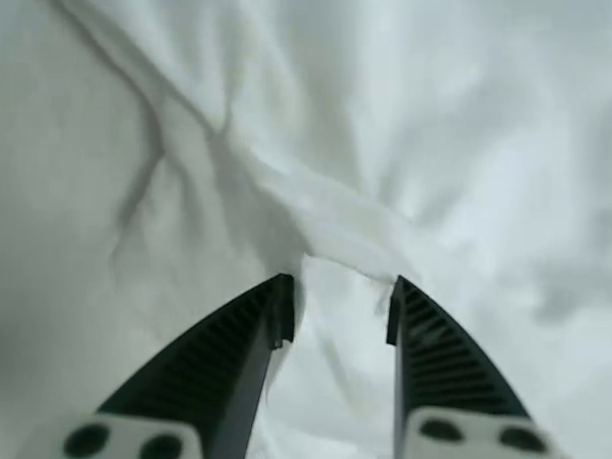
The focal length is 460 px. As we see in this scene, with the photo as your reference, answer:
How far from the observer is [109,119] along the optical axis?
0.139 metres

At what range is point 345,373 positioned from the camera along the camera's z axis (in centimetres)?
16.1

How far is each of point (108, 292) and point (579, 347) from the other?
166 millimetres

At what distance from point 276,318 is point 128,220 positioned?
0.059m

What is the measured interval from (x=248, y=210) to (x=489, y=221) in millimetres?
80

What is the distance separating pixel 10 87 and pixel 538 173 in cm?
16.4

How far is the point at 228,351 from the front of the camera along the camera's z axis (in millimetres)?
101

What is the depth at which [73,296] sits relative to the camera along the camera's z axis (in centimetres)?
15.1

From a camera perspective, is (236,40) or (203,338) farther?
(236,40)

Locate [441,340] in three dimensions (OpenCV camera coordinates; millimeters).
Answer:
(31, 25, 104)

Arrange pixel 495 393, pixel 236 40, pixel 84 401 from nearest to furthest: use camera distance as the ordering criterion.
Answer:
pixel 495 393 < pixel 236 40 < pixel 84 401

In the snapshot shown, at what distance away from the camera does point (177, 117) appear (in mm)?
139

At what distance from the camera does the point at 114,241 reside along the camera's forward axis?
147 mm

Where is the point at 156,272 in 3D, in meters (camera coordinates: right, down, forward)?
(-0.049, 0.014, 0.150)

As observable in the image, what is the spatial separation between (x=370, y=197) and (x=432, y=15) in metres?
0.057

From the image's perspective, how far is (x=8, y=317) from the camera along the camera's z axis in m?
0.151

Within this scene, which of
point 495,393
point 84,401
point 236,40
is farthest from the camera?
point 84,401

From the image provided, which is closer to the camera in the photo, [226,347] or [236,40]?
[226,347]

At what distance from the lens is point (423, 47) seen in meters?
0.138

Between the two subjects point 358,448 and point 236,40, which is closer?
point 236,40

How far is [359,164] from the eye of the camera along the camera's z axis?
145mm

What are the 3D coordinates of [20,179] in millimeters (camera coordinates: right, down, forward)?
(-86, -15, 141)

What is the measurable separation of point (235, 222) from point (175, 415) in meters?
0.074
